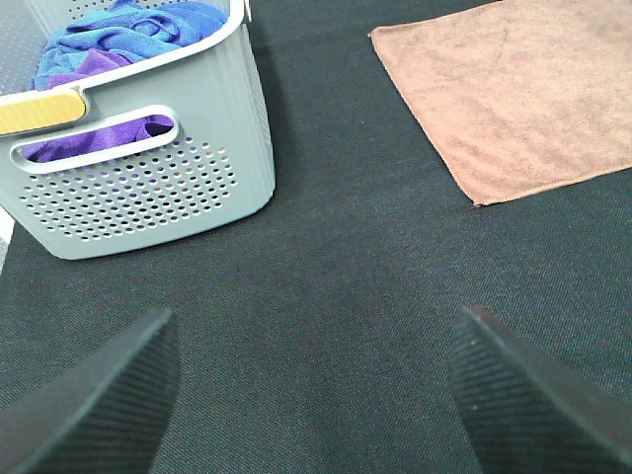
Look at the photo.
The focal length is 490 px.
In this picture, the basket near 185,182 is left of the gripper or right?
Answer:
left
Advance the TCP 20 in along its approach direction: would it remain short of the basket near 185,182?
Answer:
No
